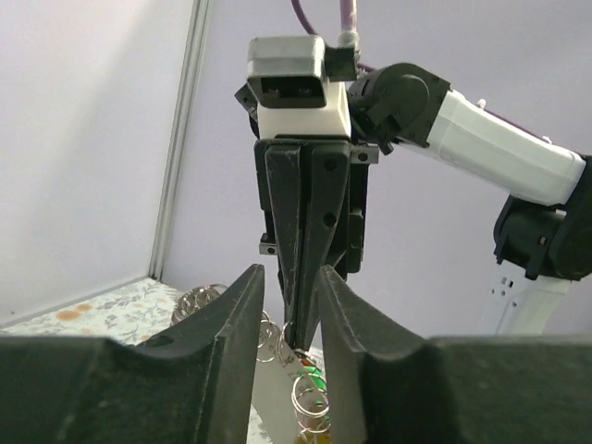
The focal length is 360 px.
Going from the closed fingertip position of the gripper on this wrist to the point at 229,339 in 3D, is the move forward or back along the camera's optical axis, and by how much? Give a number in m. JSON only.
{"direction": "back", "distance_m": 0.073}

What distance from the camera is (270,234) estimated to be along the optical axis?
10.77 inches

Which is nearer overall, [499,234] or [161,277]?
[499,234]

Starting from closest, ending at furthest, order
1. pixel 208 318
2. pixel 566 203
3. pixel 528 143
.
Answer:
pixel 208 318 → pixel 528 143 → pixel 566 203

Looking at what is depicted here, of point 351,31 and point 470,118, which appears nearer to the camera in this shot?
point 351,31

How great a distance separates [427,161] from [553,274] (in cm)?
41.4

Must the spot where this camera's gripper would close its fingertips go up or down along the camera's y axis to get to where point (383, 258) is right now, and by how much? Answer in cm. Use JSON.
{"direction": "down", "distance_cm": 5.3}

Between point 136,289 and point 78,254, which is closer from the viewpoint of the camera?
point 78,254

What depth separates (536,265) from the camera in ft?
1.243

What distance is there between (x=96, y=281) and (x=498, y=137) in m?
0.844

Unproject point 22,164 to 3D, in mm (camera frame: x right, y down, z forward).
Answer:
(-464, -105, 599)

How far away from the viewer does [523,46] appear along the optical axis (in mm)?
659

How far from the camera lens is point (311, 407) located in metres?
0.178

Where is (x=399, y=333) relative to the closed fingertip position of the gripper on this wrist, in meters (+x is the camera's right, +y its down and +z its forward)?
(0.026, 0.005, -0.069)

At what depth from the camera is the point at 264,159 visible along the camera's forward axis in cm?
22.6

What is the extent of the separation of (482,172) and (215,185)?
0.699m

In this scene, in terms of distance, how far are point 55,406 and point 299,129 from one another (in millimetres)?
215

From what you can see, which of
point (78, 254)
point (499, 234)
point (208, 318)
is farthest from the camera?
point (78, 254)

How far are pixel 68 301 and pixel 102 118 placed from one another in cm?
38.8

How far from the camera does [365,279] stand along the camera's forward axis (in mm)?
823

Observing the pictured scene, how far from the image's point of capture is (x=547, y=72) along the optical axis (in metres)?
0.653

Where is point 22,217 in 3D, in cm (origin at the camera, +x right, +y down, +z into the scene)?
(-48.4, -1.6, 62.4)

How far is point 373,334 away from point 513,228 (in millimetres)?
403

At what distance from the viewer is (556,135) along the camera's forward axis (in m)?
0.661

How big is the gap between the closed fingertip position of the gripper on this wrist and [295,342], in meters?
0.071

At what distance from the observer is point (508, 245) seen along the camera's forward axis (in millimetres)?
417

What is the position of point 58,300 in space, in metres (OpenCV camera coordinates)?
(-0.497, 0.153, 0.739)
